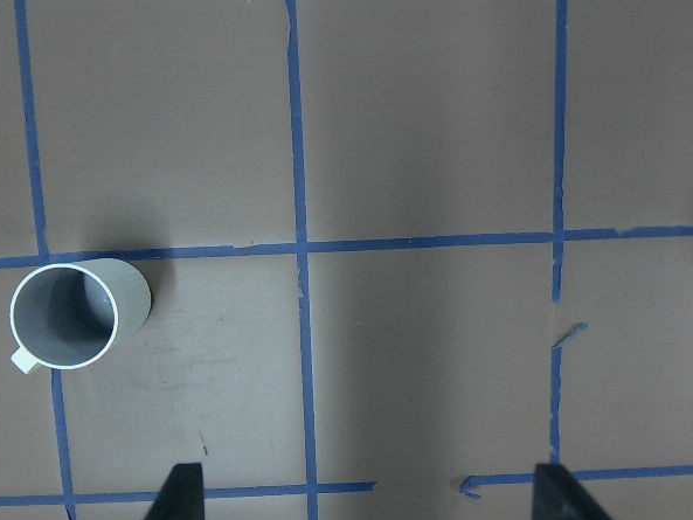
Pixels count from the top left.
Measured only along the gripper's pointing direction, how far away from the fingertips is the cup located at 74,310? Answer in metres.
0.349
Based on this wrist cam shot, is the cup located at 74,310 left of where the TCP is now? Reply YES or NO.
YES
